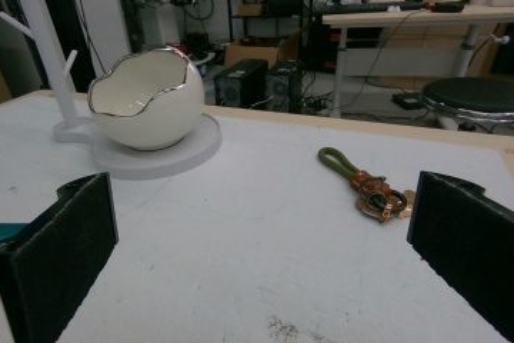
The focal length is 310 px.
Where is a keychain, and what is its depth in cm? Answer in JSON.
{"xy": [383, 203], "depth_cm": 26.4}
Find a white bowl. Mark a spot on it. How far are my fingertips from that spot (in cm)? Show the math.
Where the fingertips would meet: pixel (252, 189), depth ≈ 11.2 cm
White bowl: pixel (157, 103), depth ≈ 31.6 cm
Forward = object depth - fingertip depth = 31.6 - 11.2 = 20.4 cm
Right of the fingertips ≈ -8.1 cm
Down from the fingertips ≈ -7.5 cm
Straight-line distance = sqrt(forward^2 + right^2 + down^2) = sqrt(20.4^2 + (-8.1)^2 + (-7.5)^2) = 23.2 cm
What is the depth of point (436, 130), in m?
0.430
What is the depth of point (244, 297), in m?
0.212
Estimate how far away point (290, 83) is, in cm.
174.4
